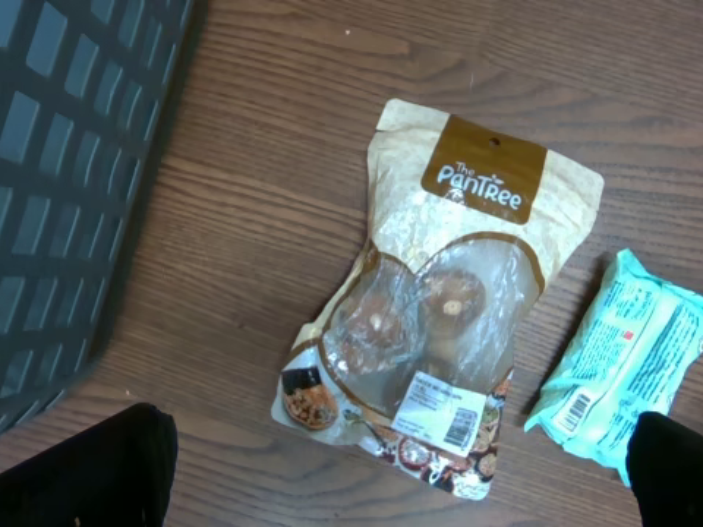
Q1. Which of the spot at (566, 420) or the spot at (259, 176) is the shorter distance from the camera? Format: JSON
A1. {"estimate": "spot at (566, 420)"}

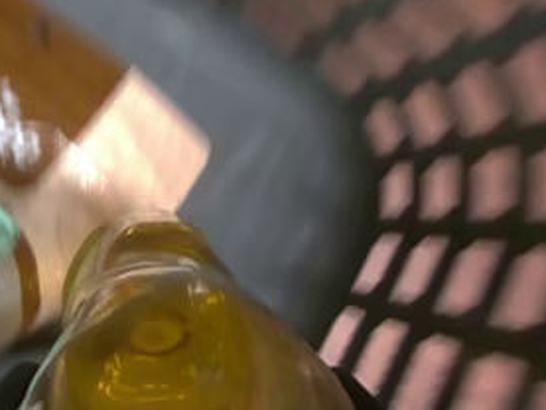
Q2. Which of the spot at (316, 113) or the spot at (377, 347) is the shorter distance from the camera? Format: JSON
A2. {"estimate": "spot at (377, 347)"}

